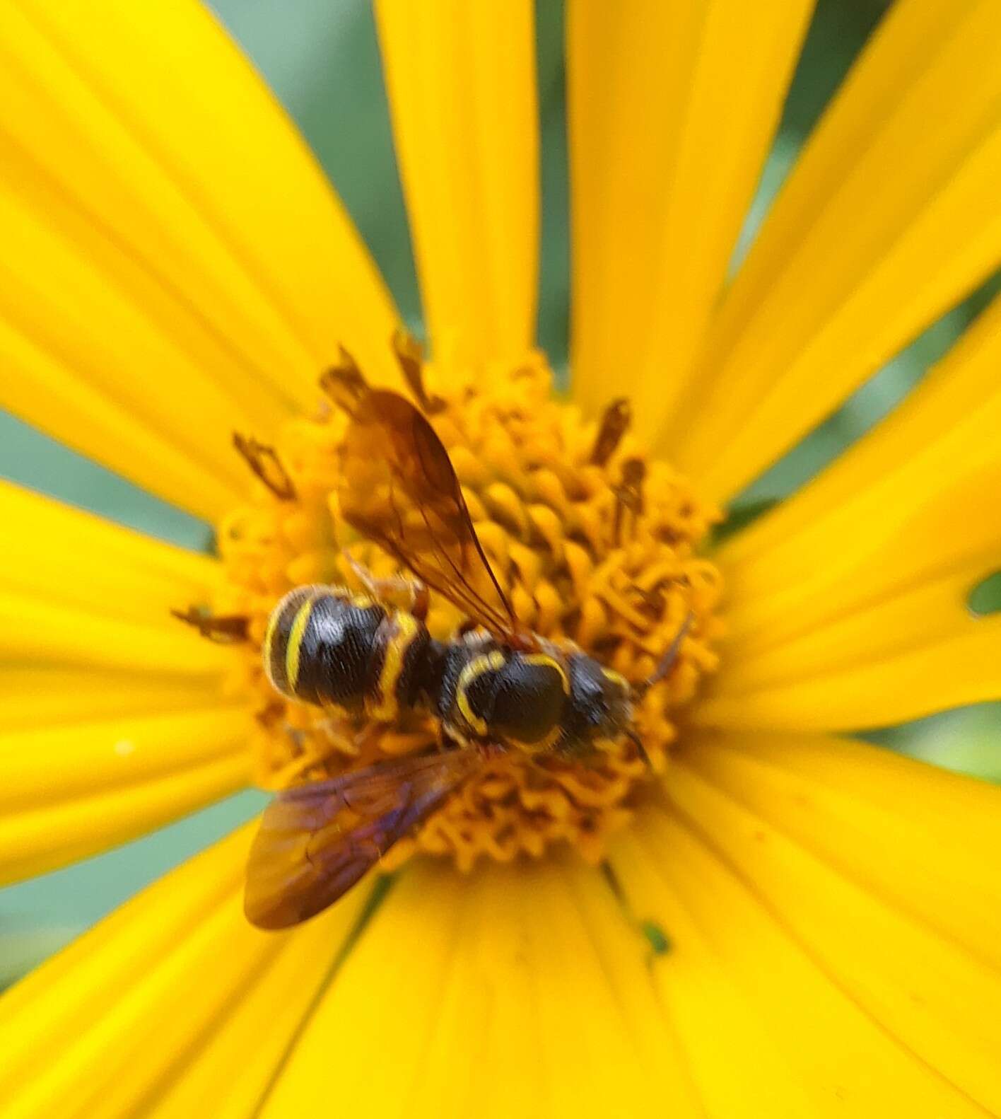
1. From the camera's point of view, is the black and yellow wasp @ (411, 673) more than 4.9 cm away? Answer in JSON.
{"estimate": true}
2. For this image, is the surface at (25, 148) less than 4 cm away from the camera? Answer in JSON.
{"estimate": false}
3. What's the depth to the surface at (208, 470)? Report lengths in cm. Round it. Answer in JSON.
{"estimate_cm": 8}
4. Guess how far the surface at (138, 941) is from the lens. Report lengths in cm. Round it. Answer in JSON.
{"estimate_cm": 7}
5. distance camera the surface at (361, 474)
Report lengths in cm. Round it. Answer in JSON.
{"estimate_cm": 7}
